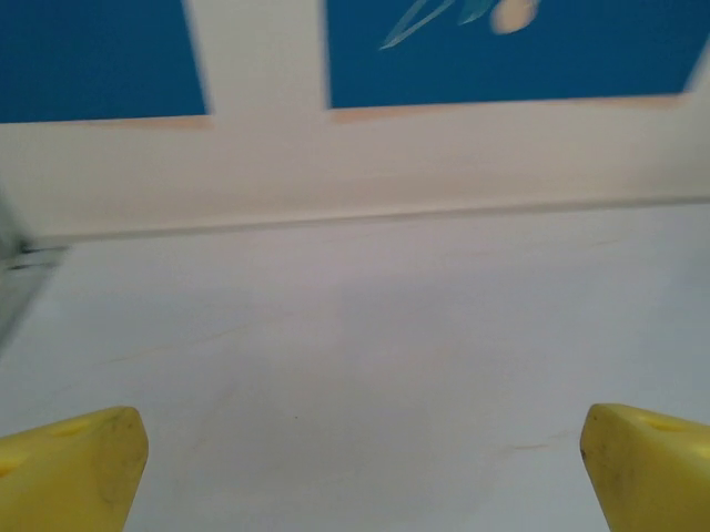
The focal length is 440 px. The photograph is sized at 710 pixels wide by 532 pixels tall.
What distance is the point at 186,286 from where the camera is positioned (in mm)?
444

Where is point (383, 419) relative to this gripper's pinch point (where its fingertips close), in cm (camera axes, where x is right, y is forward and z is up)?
(1.9, 23.5, -8.2)

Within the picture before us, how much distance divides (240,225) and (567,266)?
382 mm

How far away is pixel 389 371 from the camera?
362mm

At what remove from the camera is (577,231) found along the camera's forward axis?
51.1cm

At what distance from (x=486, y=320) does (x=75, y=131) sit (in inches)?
18.40

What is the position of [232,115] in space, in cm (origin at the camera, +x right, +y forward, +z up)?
(-13.2, 46.6, 16.1)

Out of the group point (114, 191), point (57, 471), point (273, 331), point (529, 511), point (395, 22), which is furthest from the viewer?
point (114, 191)

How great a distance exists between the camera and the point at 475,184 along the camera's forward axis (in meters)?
0.550

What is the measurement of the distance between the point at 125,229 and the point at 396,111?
14.15 inches

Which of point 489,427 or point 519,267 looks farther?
point 519,267

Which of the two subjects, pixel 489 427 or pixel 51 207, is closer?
pixel 489 427

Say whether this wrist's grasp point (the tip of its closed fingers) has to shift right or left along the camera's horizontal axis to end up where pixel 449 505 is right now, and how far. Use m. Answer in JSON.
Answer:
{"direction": "right", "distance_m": 0.060}

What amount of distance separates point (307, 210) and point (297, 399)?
10.67 inches

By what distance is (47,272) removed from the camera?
48.2 centimetres

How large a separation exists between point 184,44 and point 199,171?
136 mm

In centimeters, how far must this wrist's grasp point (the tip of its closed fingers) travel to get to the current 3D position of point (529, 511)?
24.8

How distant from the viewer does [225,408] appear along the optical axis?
0.336 metres

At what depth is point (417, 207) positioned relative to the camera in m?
0.561

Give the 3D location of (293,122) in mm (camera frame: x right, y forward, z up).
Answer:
(-68, 478, 157)

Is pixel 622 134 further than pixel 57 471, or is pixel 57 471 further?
pixel 622 134

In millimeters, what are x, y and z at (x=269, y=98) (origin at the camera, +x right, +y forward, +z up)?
(-91, 458, 176)

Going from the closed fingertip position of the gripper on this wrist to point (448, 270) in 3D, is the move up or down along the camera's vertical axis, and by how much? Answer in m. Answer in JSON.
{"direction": "up", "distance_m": 0.029}

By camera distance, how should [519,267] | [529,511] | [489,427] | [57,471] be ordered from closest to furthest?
1. [57,471]
2. [529,511]
3. [489,427]
4. [519,267]

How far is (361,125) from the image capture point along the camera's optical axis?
48.7 cm

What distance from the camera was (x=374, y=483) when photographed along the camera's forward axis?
292 mm

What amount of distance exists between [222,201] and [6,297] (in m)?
0.250
